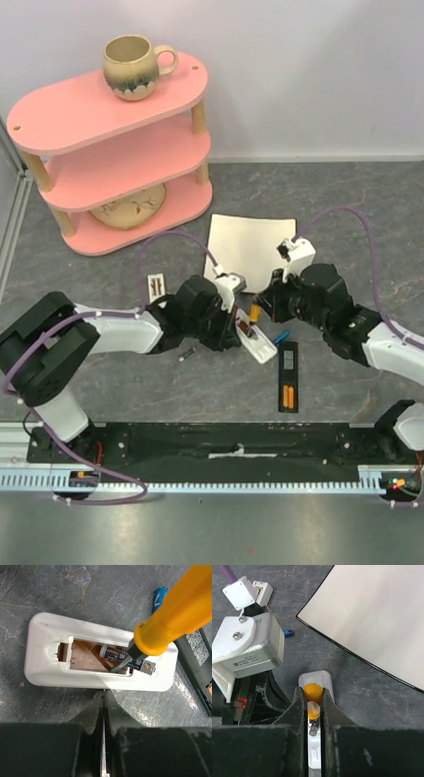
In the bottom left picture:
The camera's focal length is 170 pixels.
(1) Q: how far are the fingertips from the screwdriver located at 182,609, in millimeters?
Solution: 103 millimeters
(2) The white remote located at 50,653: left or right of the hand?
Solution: left
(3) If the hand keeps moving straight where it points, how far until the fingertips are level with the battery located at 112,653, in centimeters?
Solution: 1.0 centimeters
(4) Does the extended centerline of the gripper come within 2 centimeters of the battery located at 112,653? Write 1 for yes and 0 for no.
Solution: 0
